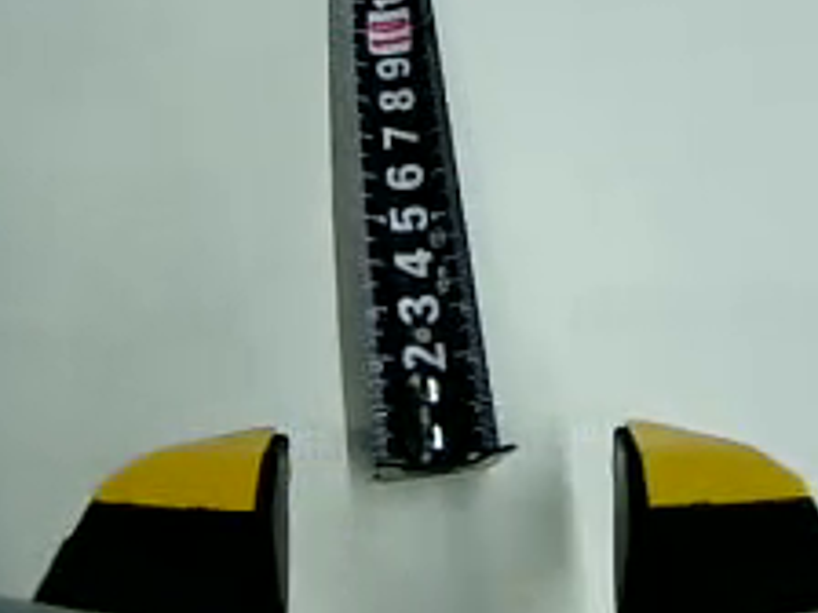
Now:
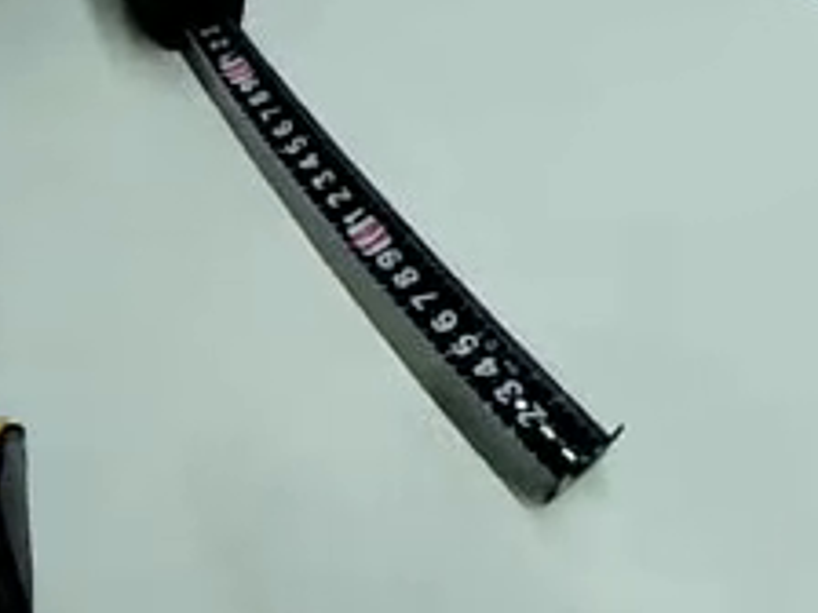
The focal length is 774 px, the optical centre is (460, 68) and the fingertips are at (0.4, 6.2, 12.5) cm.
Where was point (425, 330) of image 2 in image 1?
[372, 177]
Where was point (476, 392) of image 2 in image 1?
[374, 289]
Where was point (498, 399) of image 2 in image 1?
[398, 313]
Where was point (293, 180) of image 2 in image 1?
out of view
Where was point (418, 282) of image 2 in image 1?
[406, 112]
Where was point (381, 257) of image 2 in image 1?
[386, 63]
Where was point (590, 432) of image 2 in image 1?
[478, 424]
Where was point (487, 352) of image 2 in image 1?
[428, 243]
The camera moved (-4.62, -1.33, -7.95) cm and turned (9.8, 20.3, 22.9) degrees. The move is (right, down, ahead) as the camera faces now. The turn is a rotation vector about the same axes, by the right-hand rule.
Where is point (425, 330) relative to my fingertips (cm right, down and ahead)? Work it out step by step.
Same point in image 1: (372, 177)
Lens distortion: small
Without the rotation = (372, 177) rotated by (-9.8, -20.3, -22.9) degrees = (155, 423)
Shift in x = 155 - 425 = -270 px
Pixels from centre = 155 - 460 = -305 px
Depth = (focal length · move right - pixels from centre · move ahead) / shift = (774 · (-4.62) - (-305) · (-7.95)) / (-270) = (-3575.88 - 2424.75) / (-270) = -6000.63 / (-270) = 22.2 cm
Right of the camera ≈ -1.0 cm
Down from the camera ≈ 7.8 cm
Offset = (right, down, depth) - fingertips = (-1.0, 7.8, 22.2) - (0.4, 6.2, 12.5) = (-1.4, 1.6, 9.7) cm
Between the fingers? no
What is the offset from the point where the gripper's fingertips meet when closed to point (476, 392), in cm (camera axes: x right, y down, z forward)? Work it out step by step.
Same point in image 1: (374, 289)
Lens distortion: large, but it mostly cancels out here
Without the rotation = (374, 289) rotated by (-9.8, -20.3, -22.9) degrees = (206, 546)
Shift in x = 206 - 476 = -270 px
Pixels from centre = 206 - 460 = -254 px
Depth = (focal length · move right - pixels from centre · move ahead) / shift = (774 · (-4.62) - (-254) · (-7.95)) / (-270) = (-3575.88 - 2019.3) / (-270) = -5595.18 / (-270) = 20.7 cm
Right of the camera ≈ 0.5 cm
Down from the camera ≈ 9.2 cm
Offset = (right, down, depth) - fingertips = (0.5, 9.2, 20.7) - (0.4, 6.2, 12.5) = (0.1, 3.0, 8.2) cm
Between the fingers? no
